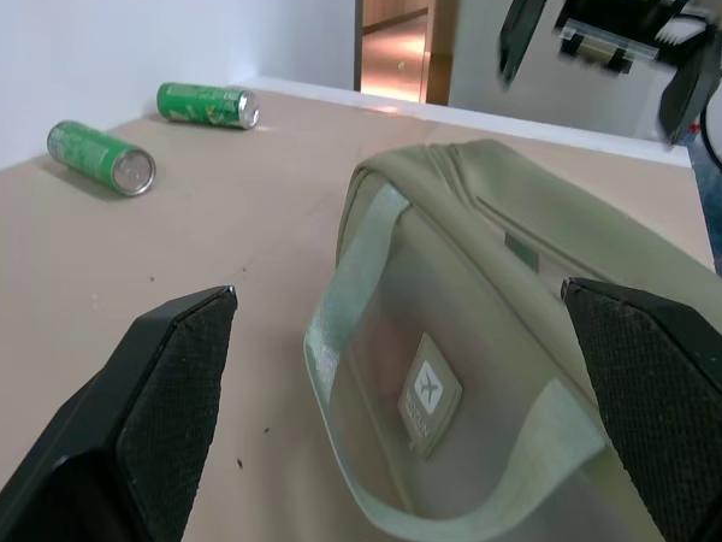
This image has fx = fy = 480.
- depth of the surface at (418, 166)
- 24.0 centimetres
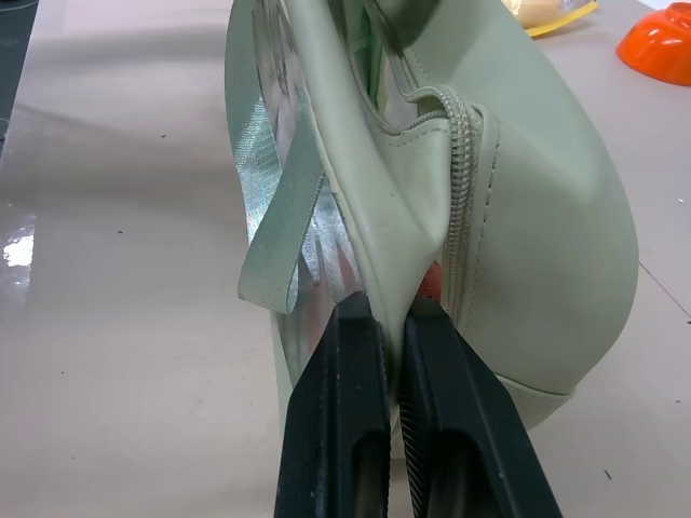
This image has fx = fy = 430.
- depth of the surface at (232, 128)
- 20.0 centimetres
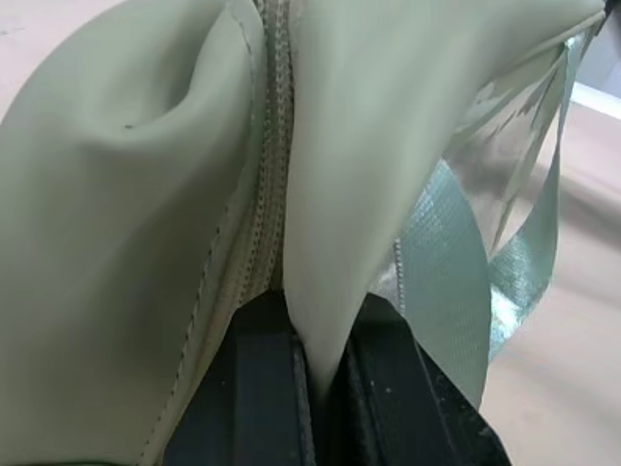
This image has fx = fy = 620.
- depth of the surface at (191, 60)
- 9.6 centimetres
